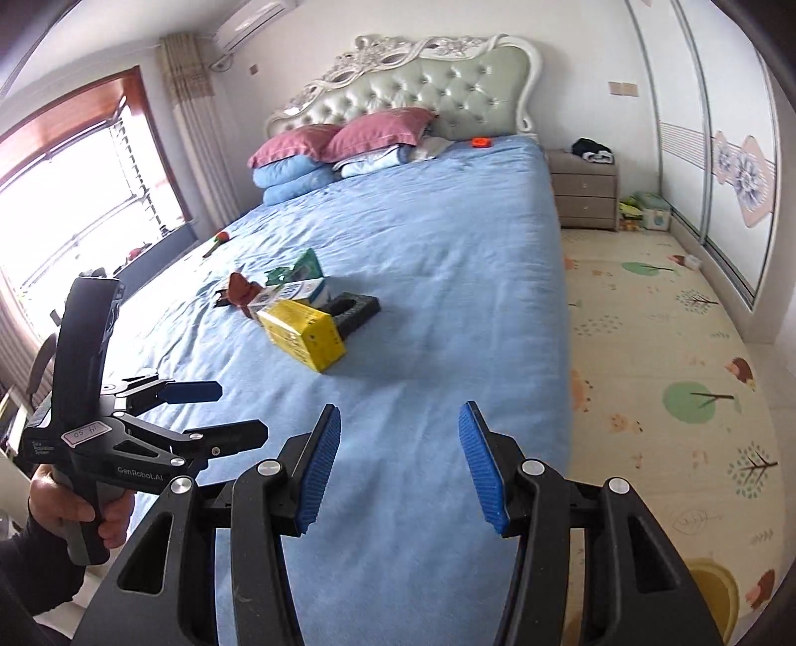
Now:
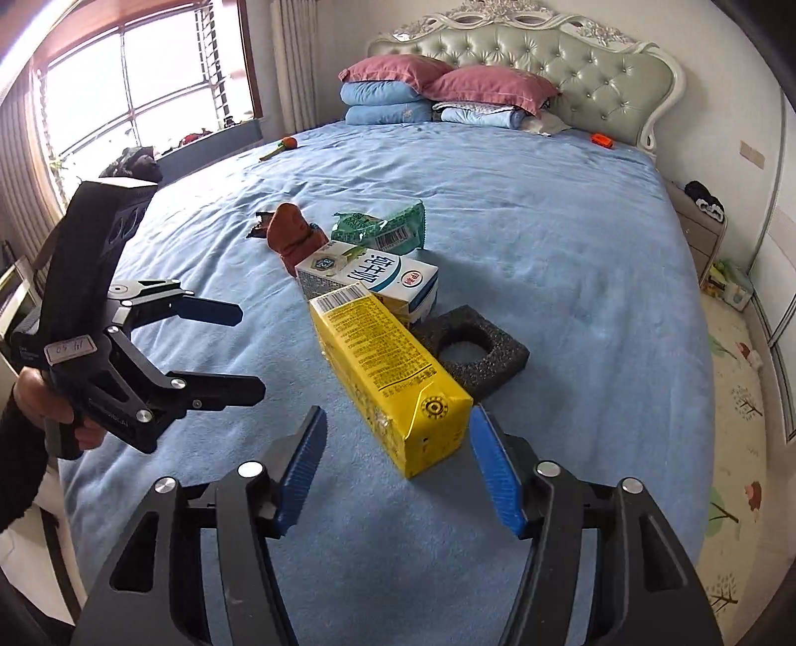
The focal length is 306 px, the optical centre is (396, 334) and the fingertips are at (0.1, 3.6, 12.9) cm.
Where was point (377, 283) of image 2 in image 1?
[292, 297]
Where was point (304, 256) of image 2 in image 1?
[251, 299]
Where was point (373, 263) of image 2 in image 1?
[289, 289]
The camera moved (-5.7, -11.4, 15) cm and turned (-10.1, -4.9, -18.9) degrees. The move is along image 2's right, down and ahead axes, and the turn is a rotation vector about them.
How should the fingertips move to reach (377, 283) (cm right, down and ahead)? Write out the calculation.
Match in image 1: (292, 297)
Lens distortion: too large to triangulate
Estimated depth ≈ 22.1 cm
Right of the camera = (x - centre x) × depth / focal length = (377 - 396) × 22.1 / 306 = -1.4 cm
Down from the camera = (y - centre y) × depth / focal length = (283 - 334) × 22.1 / 306 = -3.7 cm
From the fingertips = (right, down, depth) - fingertips = (-1.4, -3.7, 22.1) - (0.1, 3.6, 12.9) = (-1.5, -7.3, 9.2) cm
Between the fingers? no
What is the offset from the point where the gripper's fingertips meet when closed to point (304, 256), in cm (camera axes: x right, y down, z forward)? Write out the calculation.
Match in image 1: (251, 299)
Lens distortion: too large to triangulate
Estimated depth ≈ 27.2 cm
Right of the camera ≈ -8.6 cm
Down from the camera ≈ -7.4 cm
From the fingertips = (right, down, depth) - fingertips = (-8.6, -7.4, 27.2) - (0.1, 3.6, 12.9) = (-8.7, -11.0, 14.3) cm
Between the fingers? no
